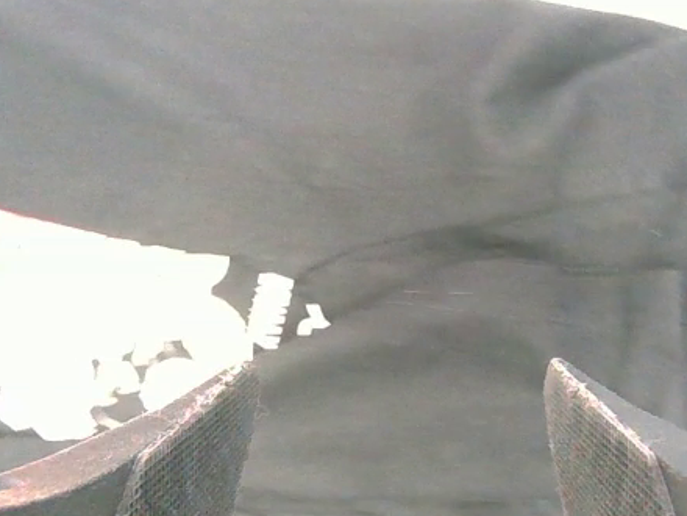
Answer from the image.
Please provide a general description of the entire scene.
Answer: The photo shows a wrinkled dark grey fabric filling most of the view, with a very bright, overexposed white area on the left. A small white ridged piece and a smaller white fragment lie near the edge of that bright area. Two gripper fingers with textured pads extend into the view from the lower corners.
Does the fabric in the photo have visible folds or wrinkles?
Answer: Yes, the fabric has visible folds and wrinkles.
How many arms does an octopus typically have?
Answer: An octopus typically has eight arms.
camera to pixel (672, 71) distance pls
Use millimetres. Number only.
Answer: 225
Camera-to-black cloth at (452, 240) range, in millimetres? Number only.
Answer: 254
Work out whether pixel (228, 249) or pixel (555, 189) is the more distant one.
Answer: pixel (228, 249)
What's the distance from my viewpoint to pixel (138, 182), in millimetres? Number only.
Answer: 293
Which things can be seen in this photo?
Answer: A dark grey fabric, an overexposed white item, a small white ridged piece, a smaller white fragment and two gripper fingers are visible.
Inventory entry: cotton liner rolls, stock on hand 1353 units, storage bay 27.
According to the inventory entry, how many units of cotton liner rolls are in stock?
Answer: 1353 units
